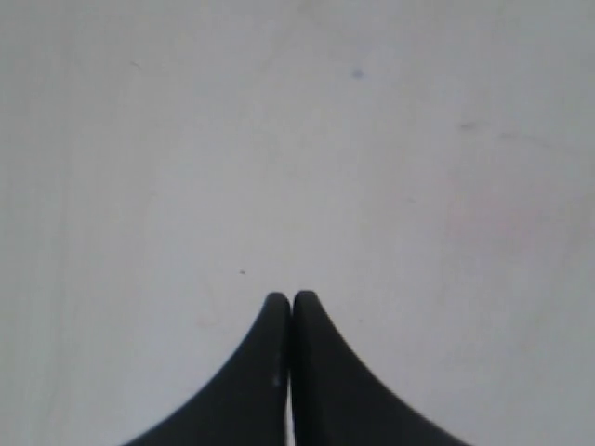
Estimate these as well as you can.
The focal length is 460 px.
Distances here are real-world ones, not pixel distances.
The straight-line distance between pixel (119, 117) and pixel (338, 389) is 16.3 cm.
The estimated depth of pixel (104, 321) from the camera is 22.2 cm.
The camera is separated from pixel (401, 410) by 6.9 cm.
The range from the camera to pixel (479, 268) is 21.2 cm.
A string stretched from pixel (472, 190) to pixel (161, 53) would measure 14.6 cm.
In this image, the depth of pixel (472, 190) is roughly 20.3 cm.
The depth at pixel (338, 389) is 7.4 cm.
